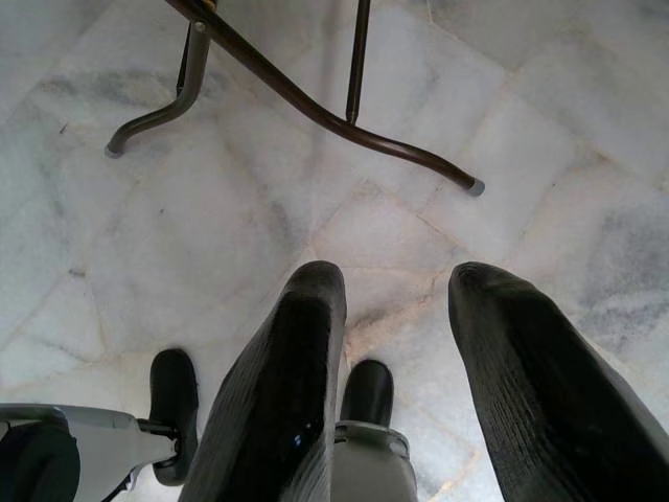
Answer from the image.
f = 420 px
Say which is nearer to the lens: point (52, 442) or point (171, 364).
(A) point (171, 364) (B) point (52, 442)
B

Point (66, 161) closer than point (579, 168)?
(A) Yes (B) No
B

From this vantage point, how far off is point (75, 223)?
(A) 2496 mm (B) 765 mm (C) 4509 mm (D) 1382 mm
B

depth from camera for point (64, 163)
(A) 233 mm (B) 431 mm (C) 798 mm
C

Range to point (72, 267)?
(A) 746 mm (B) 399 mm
A

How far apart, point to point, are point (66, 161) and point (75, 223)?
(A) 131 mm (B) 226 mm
A

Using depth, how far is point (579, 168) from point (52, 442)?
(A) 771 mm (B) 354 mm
A

